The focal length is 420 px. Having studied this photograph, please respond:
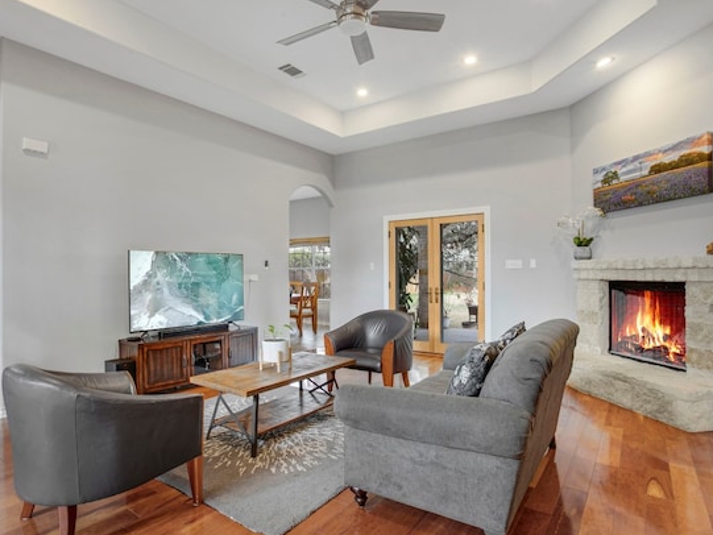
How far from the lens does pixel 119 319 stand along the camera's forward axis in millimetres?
4081

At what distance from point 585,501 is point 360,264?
4.81 m

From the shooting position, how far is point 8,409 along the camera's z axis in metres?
1.80

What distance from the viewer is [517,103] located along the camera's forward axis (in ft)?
16.3

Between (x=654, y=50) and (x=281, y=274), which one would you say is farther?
(x=281, y=274)

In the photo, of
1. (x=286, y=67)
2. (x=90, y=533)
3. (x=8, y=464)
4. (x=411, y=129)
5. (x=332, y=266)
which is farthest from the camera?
(x=332, y=266)

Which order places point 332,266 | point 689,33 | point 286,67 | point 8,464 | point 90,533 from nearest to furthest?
1. point 90,533
2. point 8,464
3. point 689,33
4. point 286,67
5. point 332,266

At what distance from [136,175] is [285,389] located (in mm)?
2693

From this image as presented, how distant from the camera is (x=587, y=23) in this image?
3.84m

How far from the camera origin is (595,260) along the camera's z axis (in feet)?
15.1

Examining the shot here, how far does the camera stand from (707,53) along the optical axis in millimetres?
3565

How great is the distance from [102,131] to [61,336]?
1996 millimetres

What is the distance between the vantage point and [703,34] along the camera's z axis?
358 centimetres

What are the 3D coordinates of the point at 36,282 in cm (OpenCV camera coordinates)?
(-278, 13, 351)

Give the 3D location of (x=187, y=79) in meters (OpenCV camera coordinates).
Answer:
(-1.71, -1.90, 4.16)

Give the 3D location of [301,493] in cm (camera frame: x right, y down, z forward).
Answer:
(-30, 123, 226)

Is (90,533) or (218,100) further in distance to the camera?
(218,100)

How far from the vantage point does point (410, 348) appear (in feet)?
13.7

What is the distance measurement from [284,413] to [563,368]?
192cm

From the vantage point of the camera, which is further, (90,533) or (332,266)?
(332,266)

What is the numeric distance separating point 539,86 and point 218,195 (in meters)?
3.85

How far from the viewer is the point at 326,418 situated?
341 cm

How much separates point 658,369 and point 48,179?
5730 millimetres
